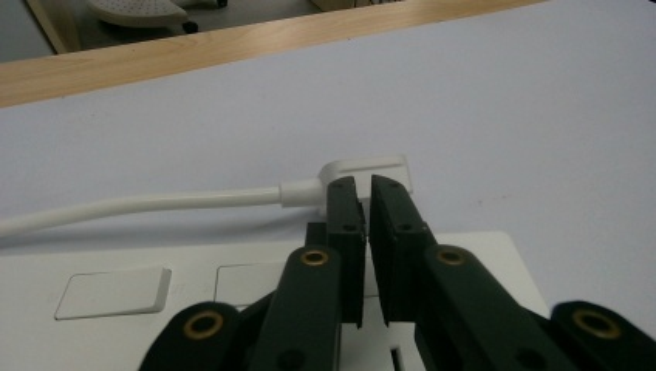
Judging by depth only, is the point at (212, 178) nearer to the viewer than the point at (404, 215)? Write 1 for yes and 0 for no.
0

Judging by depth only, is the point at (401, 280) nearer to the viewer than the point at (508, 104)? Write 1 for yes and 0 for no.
1

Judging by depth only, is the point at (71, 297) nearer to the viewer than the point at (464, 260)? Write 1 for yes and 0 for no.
0

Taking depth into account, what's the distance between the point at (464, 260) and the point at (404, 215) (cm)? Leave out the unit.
1.8

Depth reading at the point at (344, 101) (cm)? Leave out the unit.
21.6

